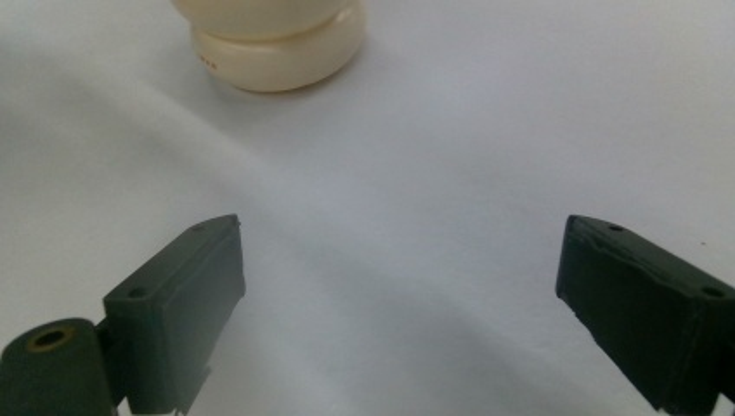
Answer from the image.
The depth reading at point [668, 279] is 0.066 m.
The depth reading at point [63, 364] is 0.052 m.
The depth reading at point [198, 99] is 0.216 m.
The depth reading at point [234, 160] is 0.188 m.
